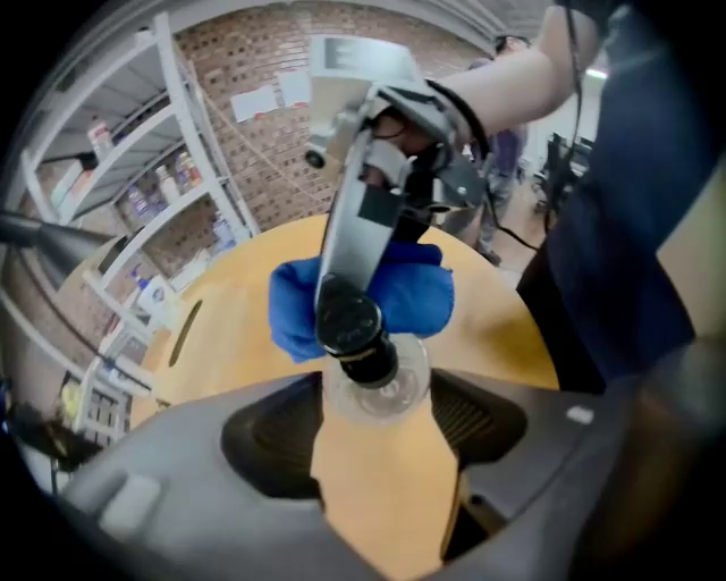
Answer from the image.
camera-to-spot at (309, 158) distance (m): 0.122
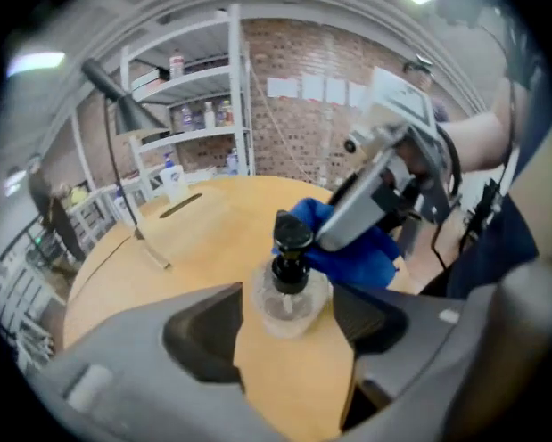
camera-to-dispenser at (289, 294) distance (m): 0.099
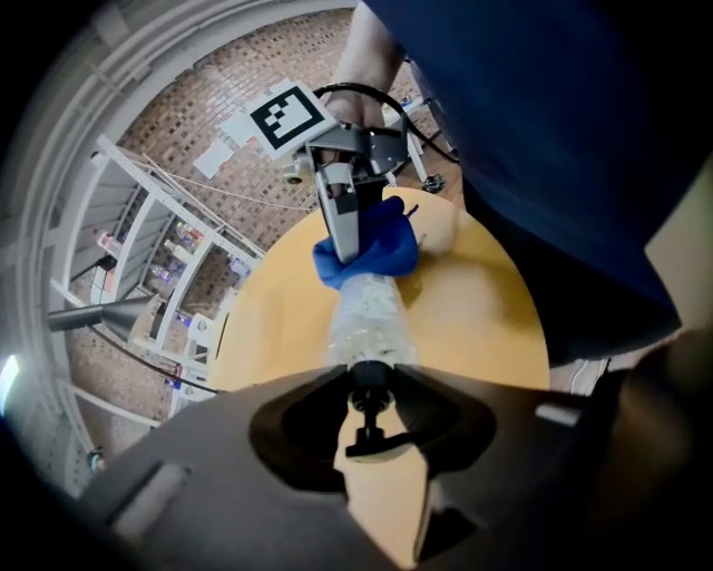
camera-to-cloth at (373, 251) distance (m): 0.185
